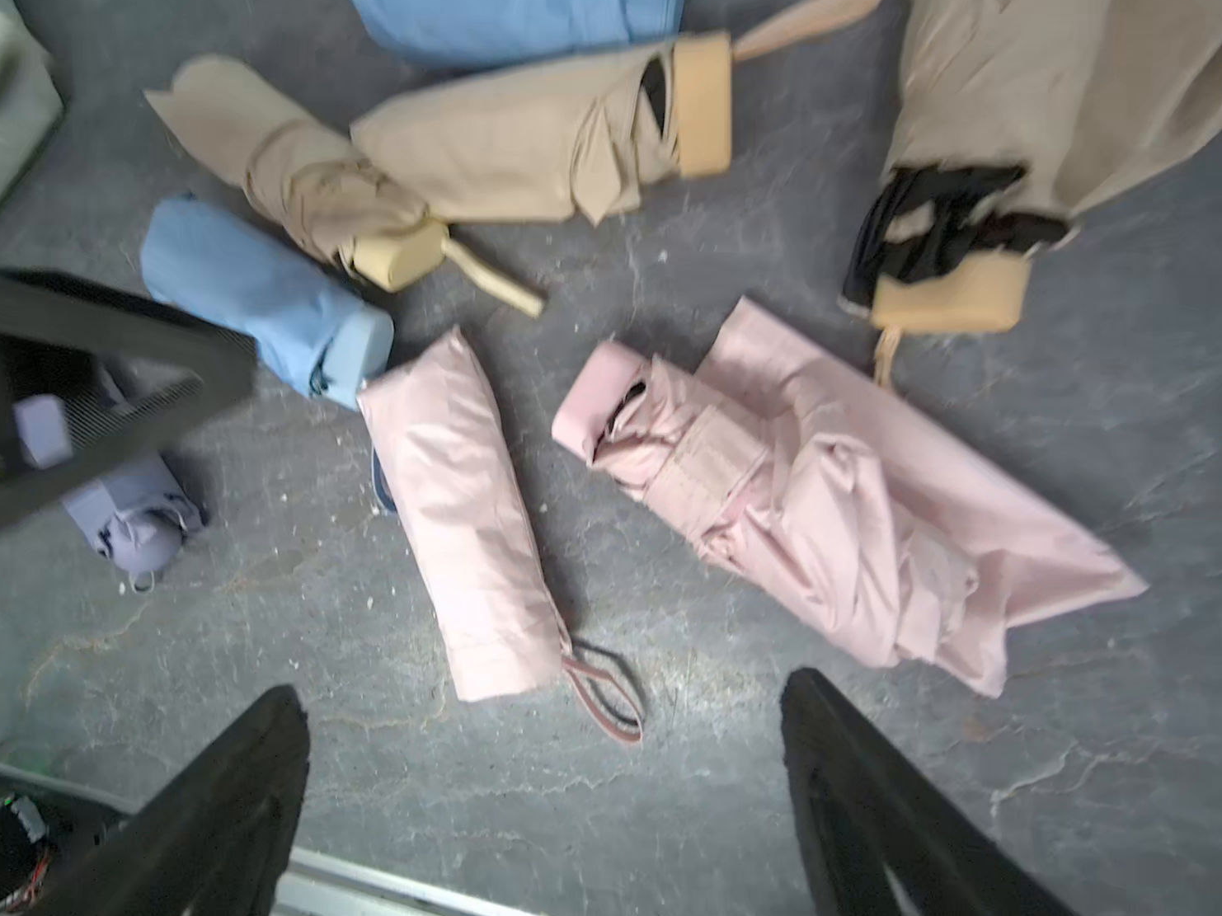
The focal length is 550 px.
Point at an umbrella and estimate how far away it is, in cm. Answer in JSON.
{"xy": [818, 489], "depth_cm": 20.4}
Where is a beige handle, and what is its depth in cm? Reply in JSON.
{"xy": [839, 5], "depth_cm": 22.2}
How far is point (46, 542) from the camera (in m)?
0.453
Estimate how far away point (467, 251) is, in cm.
31.3
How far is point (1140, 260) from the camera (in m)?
0.228
